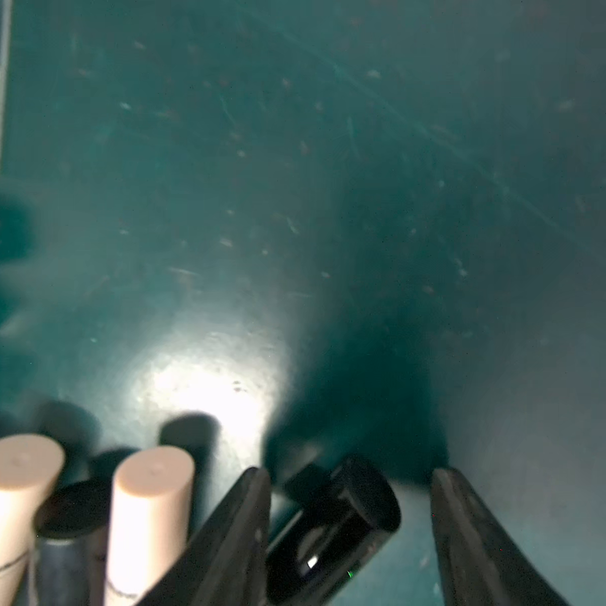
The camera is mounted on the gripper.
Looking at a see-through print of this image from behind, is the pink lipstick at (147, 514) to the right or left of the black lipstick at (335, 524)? right
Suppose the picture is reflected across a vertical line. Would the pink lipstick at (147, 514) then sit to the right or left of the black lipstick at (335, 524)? right
